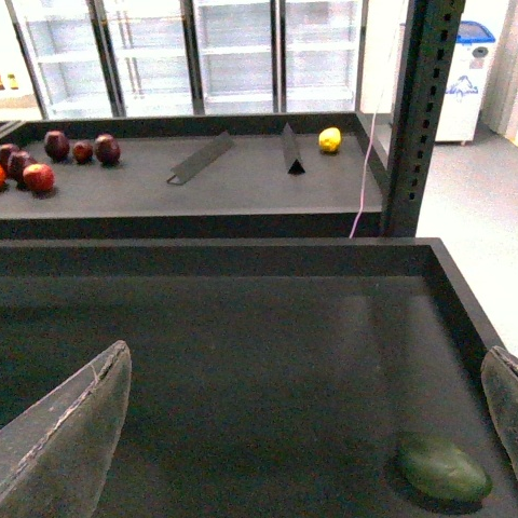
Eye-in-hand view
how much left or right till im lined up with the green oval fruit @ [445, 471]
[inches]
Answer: 6.8 inches to the right
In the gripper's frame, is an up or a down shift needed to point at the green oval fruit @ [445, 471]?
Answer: down
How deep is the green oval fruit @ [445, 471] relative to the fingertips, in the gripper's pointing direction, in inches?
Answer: 7.9 inches
